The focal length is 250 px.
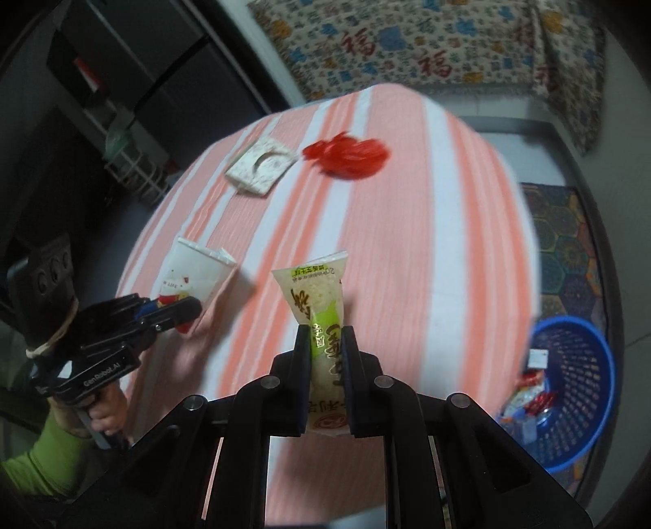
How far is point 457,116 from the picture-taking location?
2.487 ft

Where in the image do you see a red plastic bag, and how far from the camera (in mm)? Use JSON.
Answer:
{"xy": [348, 157], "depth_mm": 246}

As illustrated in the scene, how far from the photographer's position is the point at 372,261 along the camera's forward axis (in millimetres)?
195

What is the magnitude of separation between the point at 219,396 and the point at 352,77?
102.8 cm

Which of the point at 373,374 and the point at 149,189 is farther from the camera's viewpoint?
the point at 149,189

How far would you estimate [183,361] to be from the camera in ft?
0.758

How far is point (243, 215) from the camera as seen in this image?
0.303 meters

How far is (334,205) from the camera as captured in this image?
243 mm

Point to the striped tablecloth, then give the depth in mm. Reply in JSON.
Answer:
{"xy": [407, 244], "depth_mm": 188}

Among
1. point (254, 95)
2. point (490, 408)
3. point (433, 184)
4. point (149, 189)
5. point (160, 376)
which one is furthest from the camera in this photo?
point (149, 189)

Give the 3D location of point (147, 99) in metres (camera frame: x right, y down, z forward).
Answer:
(-0.967, -0.956, 0.911)

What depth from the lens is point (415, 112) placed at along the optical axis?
26.7 centimetres

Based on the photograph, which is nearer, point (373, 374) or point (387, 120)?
point (373, 374)

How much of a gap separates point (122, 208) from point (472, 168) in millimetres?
3626

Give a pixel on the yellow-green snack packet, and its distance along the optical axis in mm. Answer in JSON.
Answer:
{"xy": [320, 301], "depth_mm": 108}

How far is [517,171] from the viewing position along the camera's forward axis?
0.642m

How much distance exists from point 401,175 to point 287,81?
898 mm

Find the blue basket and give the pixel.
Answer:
[586, 387]

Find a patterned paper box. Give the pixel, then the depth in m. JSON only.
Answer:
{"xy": [261, 165], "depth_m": 0.309}

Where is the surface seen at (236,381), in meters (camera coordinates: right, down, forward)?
(-0.073, 0.097, 0.195)

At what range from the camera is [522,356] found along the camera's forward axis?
11.8 cm

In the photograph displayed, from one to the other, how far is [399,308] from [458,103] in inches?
38.63
